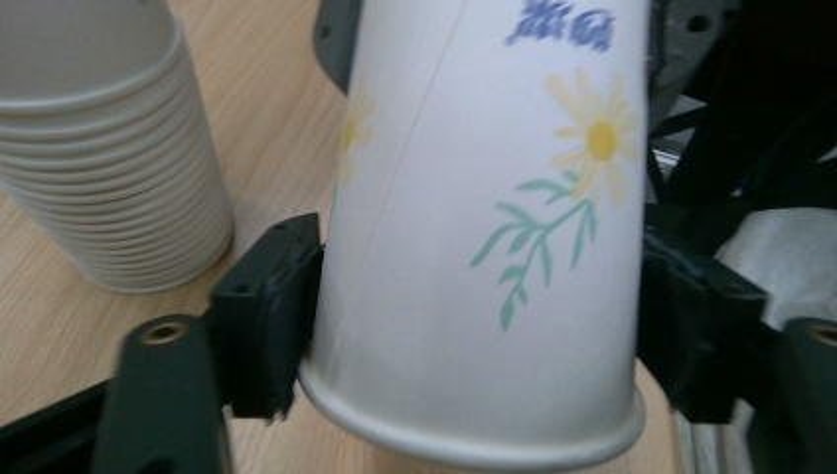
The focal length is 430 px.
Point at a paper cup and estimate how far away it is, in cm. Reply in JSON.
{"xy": [468, 362], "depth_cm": 7.5}
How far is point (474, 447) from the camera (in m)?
0.07
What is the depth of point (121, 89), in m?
0.12
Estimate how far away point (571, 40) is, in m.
0.06
